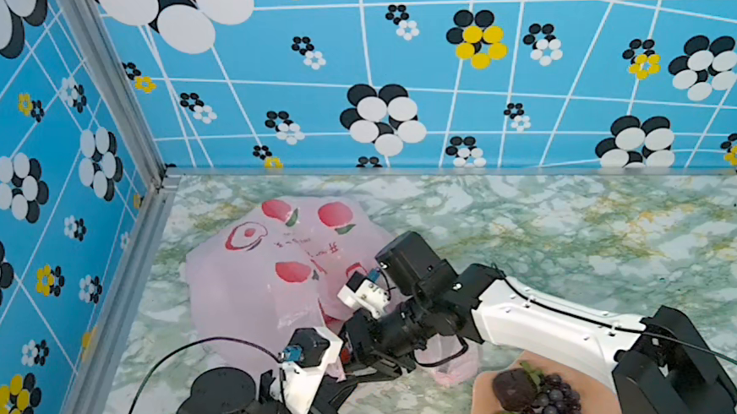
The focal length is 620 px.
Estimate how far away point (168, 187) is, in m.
1.247
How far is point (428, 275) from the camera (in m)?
0.739
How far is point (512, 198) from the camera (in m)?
1.189
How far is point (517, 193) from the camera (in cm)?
120.0
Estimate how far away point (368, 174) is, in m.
1.247
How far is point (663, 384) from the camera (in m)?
0.526
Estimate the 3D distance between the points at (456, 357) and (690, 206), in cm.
66.3
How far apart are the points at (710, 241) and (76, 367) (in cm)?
110.8
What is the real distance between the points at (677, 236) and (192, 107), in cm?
92.2
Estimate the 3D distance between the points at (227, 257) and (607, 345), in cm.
54.6
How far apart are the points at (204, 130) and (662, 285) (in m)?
0.887
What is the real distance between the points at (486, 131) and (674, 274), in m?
0.430
